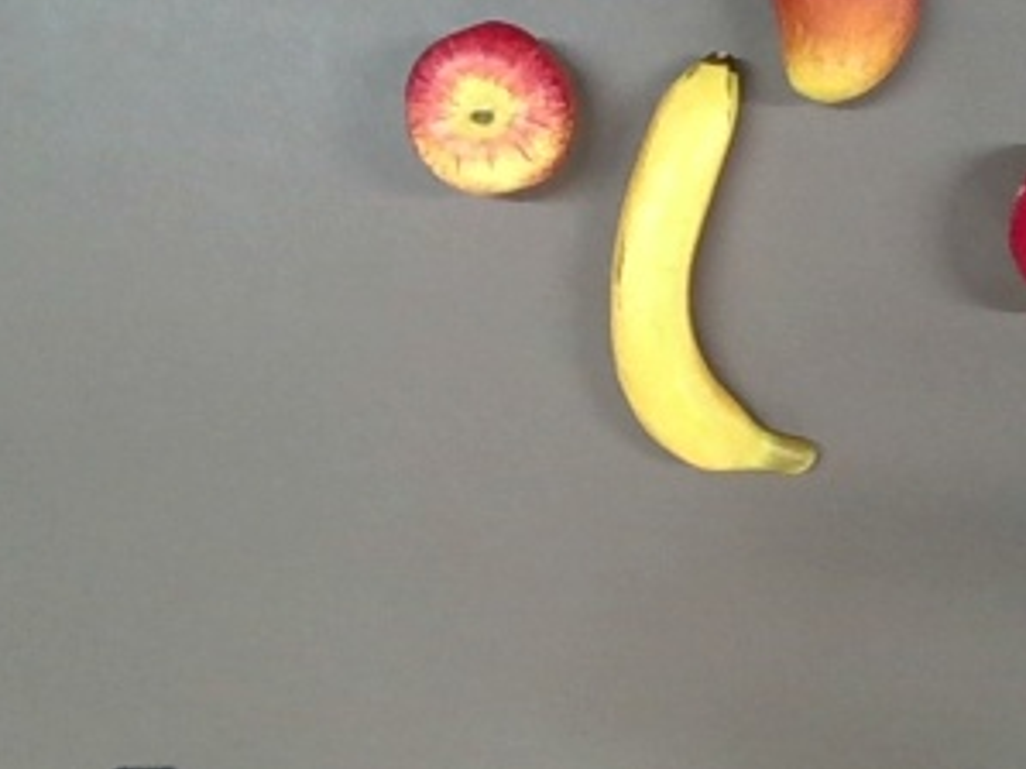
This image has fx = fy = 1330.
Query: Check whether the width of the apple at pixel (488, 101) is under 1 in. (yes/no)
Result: No
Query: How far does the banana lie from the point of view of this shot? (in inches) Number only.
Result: 23.3
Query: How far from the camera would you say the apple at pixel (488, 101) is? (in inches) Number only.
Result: 21.6
